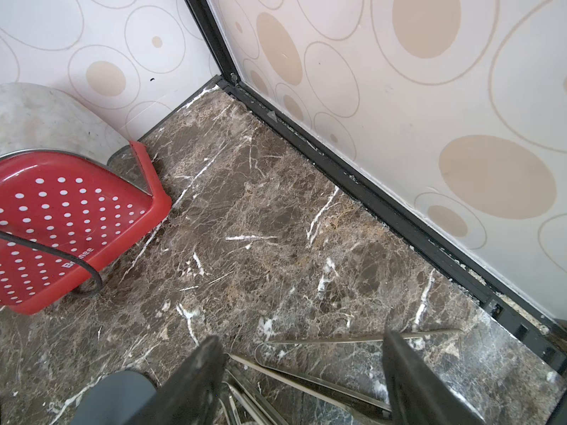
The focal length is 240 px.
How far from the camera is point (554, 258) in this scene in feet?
0.744

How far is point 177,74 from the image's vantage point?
523 millimetres

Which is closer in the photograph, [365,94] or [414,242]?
[365,94]

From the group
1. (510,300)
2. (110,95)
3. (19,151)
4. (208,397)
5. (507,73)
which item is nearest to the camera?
(208,397)

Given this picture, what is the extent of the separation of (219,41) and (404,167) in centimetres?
45.0

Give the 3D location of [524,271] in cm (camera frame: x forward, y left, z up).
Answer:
(27.1, -29.9, -6.8)

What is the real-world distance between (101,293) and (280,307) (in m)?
0.298

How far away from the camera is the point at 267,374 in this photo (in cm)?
29.7

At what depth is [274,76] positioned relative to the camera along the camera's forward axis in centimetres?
44.8

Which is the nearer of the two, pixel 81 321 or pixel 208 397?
pixel 208 397

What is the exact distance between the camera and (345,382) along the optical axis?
276 mm

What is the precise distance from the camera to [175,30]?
0.475 meters

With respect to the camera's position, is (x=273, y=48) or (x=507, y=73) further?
(x=273, y=48)

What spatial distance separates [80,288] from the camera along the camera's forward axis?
420mm

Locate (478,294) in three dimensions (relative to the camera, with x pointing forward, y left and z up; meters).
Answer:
(0.285, -0.251, -0.098)

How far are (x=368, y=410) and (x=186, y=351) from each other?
0.791ft

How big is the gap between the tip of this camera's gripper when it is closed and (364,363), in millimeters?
235

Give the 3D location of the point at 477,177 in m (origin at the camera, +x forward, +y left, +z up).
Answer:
(0.238, -0.209, 0.035)

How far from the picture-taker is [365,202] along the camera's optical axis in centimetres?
36.9

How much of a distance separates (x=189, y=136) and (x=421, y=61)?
1.384 ft

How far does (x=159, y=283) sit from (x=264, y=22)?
0.405 m

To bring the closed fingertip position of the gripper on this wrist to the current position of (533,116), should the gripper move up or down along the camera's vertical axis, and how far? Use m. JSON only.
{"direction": "up", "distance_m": 0.118}

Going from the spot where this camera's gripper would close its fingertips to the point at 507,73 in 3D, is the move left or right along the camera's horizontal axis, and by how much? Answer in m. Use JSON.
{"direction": "right", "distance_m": 0.156}

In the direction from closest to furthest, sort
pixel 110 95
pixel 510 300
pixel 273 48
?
pixel 510 300 → pixel 273 48 → pixel 110 95

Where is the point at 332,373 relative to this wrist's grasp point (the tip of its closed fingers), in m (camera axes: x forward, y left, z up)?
(0.187, -0.052, -0.130)

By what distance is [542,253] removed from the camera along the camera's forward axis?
0.768ft

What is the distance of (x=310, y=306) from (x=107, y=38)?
0.526 meters
